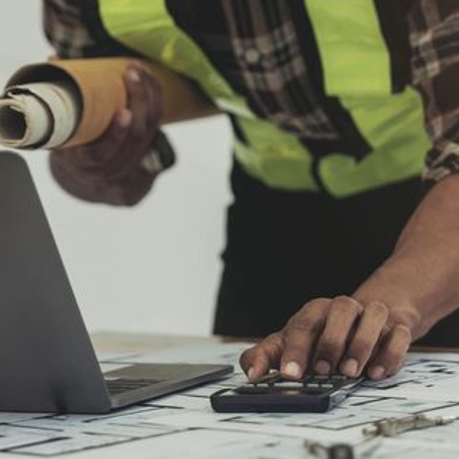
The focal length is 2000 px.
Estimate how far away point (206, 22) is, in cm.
276.8
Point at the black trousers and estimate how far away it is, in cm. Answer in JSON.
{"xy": [344, 258], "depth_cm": 292.6}
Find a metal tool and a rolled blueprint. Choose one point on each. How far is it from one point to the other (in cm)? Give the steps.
Metal tool: at (370, 442), depth ~ 172.2 cm
Rolled blueprint: at (81, 101), depth ~ 244.9 cm
Gap in the image plane ~ 47.4 cm
Depth gap = 244.9 - 172.2 = 72.7 cm
Distance = sqrt(gap in the image plane**2 + depth gap**2) = sqrt(47.4**2 + 72.7**2) = 86.8 cm
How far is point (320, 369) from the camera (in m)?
2.066
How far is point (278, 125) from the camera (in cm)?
285.8
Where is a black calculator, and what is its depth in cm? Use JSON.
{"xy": [285, 394], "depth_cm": 191.3}
